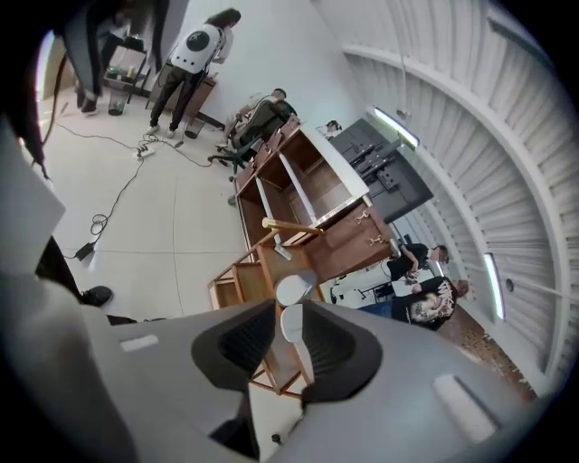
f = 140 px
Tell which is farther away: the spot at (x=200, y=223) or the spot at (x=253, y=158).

The spot at (x=253, y=158)

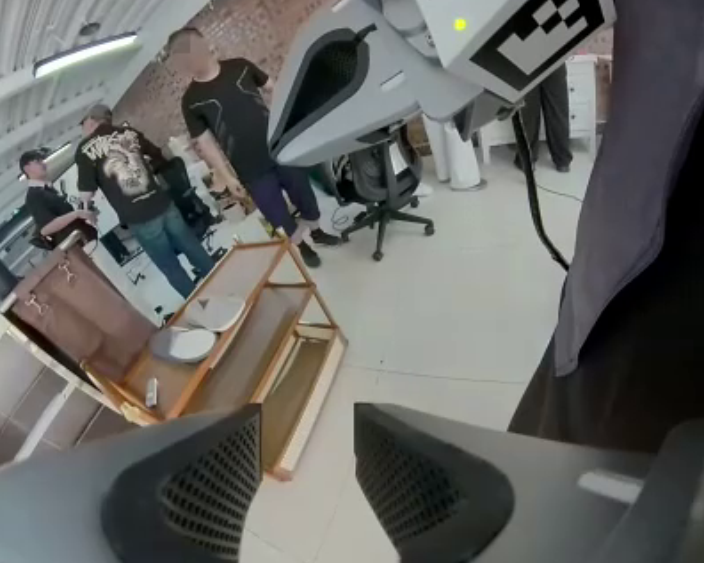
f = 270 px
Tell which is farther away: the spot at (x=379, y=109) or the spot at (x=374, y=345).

The spot at (x=374, y=345)

